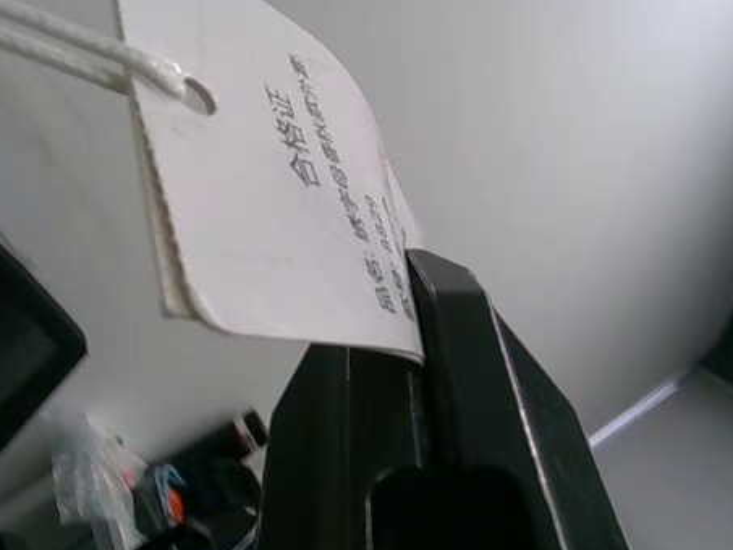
Prompt: Depth estimate for the spot at (372, 325), please. Roughly is fine. Say it as you would aloud.
Response: Seventy millimetres

Prompt: Depth estimate for the spot at (63, 57), please. Roughly is fine. Say it as you would aloud.
Response: Seventy-six millimetres

Prompt: Depth estimate for the spot at (411, 374), please. Roughly is fine. Say it as you would aloud.
Response: Sixty-nine millimetres

Prompt: Depth estimate for the spot at (468, 334), please. Roughly is fine. Say it as you would aloud.
Response: Seventy-three millimetres

